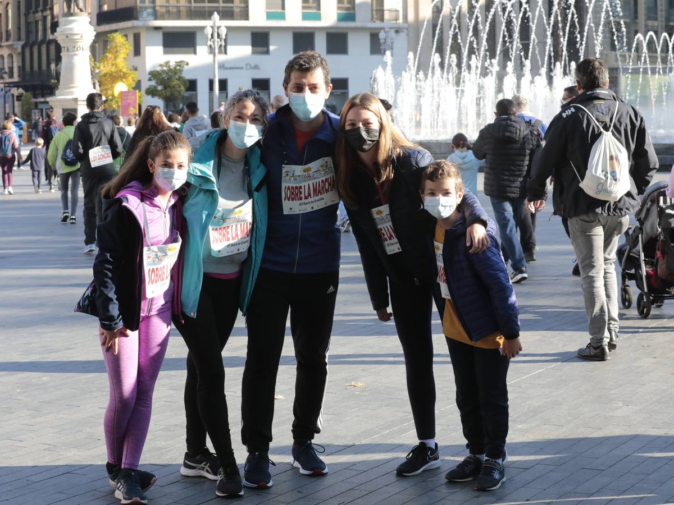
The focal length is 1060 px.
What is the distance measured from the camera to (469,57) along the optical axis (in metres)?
79.5

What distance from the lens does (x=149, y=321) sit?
189 inches

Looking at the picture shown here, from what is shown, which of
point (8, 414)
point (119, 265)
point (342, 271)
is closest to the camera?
point (119, 265)

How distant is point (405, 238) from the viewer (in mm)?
5036

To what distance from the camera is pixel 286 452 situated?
5.51 metres

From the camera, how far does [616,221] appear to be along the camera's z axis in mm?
7596

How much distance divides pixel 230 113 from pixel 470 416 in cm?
185

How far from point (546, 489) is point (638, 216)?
16.1 ft

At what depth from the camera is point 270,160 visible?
16.3ft

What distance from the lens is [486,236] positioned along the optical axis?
192 inches

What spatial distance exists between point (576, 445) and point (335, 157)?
6.53 ft

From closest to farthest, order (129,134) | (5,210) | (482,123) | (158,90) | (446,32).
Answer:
(129,134) < (5,210) < (482,123) < (158,90) < (446,32)

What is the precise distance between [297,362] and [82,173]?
9.04 m

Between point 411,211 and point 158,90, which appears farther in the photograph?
point 158,90

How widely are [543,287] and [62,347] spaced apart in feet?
16.4

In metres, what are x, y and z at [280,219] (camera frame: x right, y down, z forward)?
(-0.27, -0.15, 4.97)

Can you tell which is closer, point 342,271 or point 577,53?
point 342,271

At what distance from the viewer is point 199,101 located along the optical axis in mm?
70577

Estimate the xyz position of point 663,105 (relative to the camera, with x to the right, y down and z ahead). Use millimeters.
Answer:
(13362, -6020, 43611)

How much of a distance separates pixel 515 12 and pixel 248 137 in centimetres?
7787

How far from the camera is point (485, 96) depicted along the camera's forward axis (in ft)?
169

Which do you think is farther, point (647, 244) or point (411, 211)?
point (647, 244)

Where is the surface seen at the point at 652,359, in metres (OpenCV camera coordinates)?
(2.26, 0.76, 7.60)
